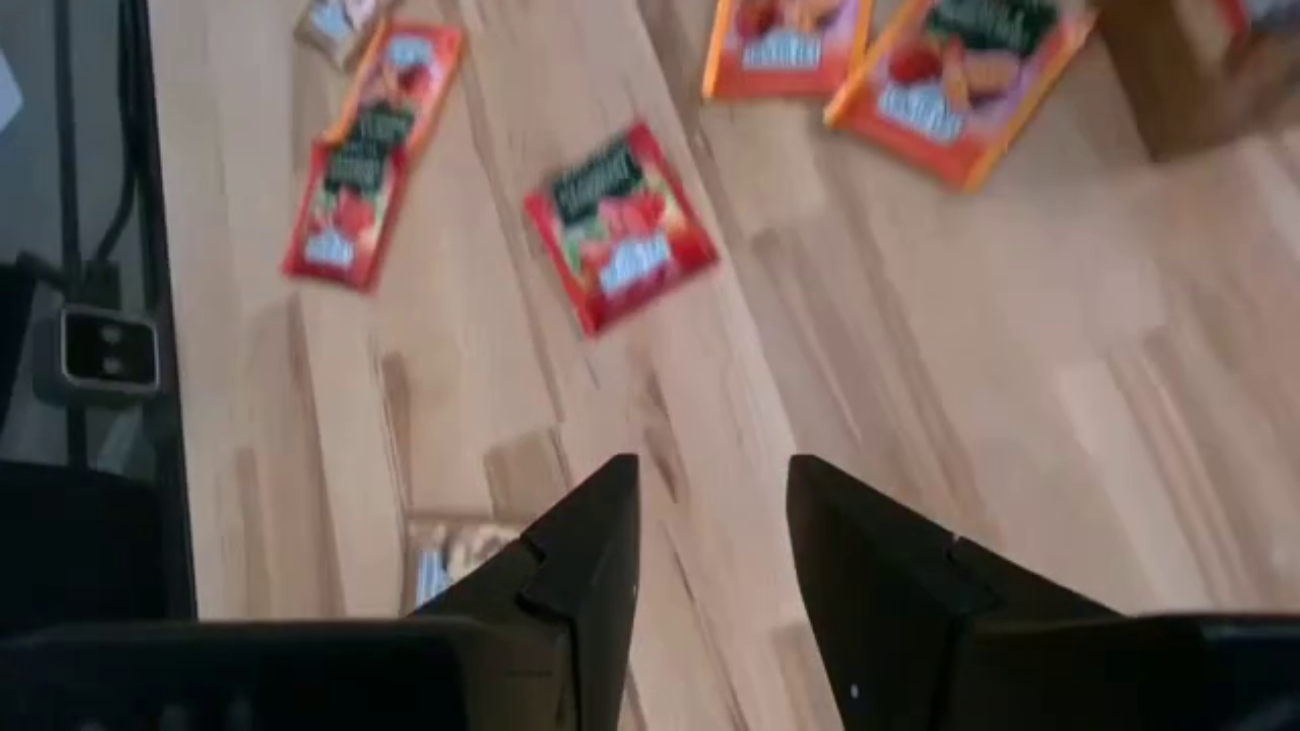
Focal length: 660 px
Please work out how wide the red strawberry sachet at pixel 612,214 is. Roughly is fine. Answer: 6 centimeters
